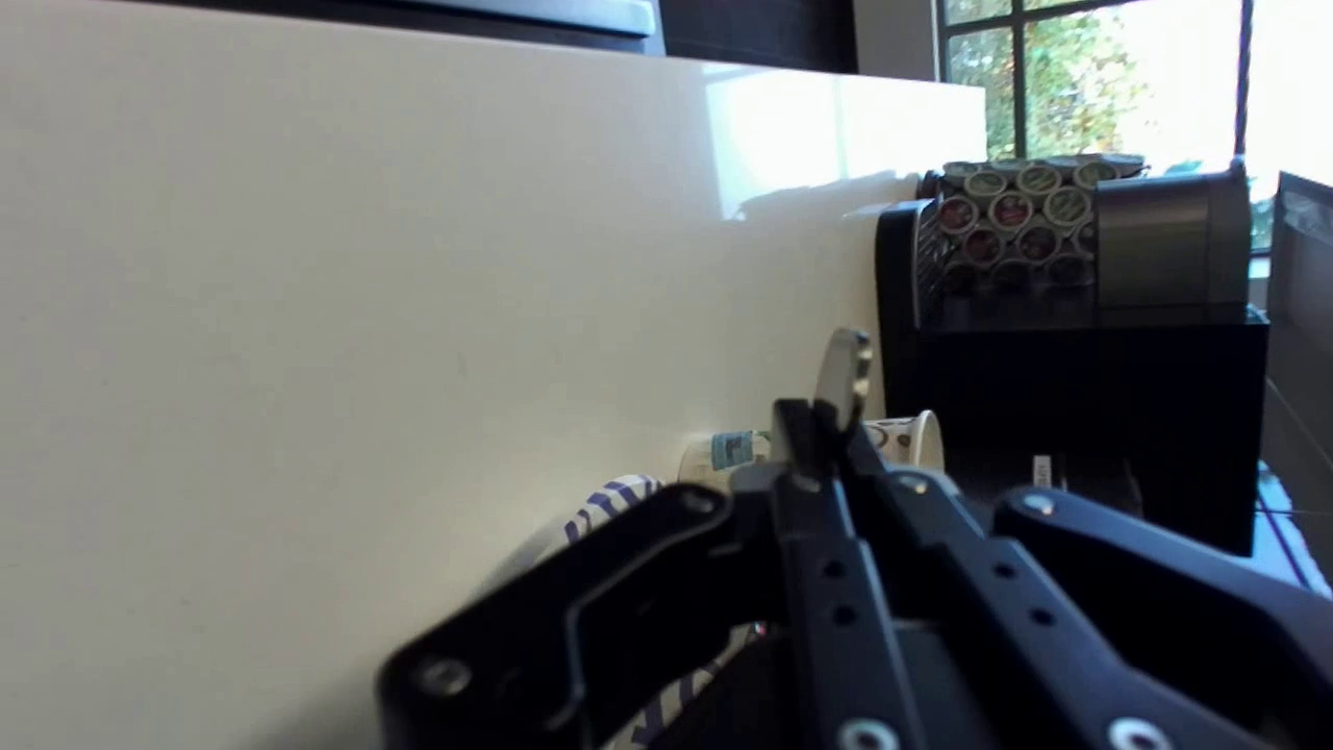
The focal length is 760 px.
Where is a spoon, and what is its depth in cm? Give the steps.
Location: (847, 378)
Edges: (831, 437), (855, 329)
Span in the image = √((855 - 831)² + (437 - 329)²) = 111 px
Actual span ≈ 2.2 cm
Distance from the camera = focal length × actual span / span in the image = 760 × 2.2 / 111 = 15.1 cm
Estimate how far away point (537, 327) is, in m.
0.273
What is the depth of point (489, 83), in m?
0.251
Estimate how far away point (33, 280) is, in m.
0.139
